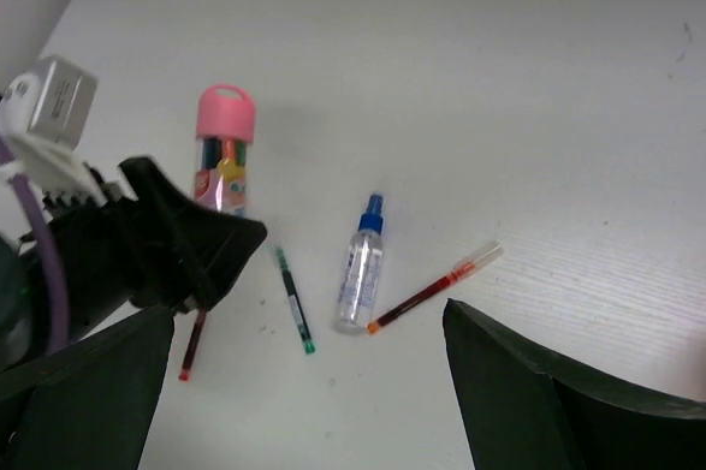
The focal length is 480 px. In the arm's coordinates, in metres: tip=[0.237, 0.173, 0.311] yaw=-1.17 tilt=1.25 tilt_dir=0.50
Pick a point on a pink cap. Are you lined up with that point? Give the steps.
Pink cap: at (226, 105)
Where the gripper would land if lowered vertically: (420, 386)
Gap right in the image ≈ -0.102 m
Gap up in the image ≈ 0.189 m
Image right, in the arm's axes = (cos(yaw), sin(yaw)) = (cos(-1.17), sin(-1.17)) = (0.390, -0.921)
Image up, in the arm's axes = (-sin(yaw), cos(yaw)) = (0.921, 0.390)
Move = gap right · image right + gap up · image up = -0.102 · (0.390, -0.921) + 0.189 · (0.921, 0.390) = (0.134, 0.168) m
Goal = tip + move = (0.237, 0.173) + (0.134, 0.168) = (0.371, 0.341) m
Length of the move = √(0.134² + 0.168²) = 0.215 m
Lined up (within 0.02 m)? 0.215 ≥ 0.02, so no
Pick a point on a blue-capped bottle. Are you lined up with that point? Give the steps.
Blue-capped bottle: at (365, 249)
Where the gripper would land if lowered vertically: (420, 386)
Gap right in the image ≈ -0.038 m
Gap up in the image ≈ 0.123 m
Image right, in the arm's axes = (cos(yaw), sin(yaw)) = (cos(-1.17), sin(-1.17)) = (0.390, -0.921)
Image up, in the arm's axes = (-sin(yaw), cos(yaw)) = (0.921, 0.390)
Move = gap right · image right + gap up · image up = -0.038 · (0.390, -0.921) + 0.123 · (0.921, 0.390) = (0.098, 0.083) m
Goal = tip + move = (0.237, 0.173) + (0.098, 0.083) = (0.335, 0.256) m
Length of the move = √(0.098² + 0.083²) = 0.128 m
Lined up (within 0.02 m)? 0.128 ≥ 0.02, so no
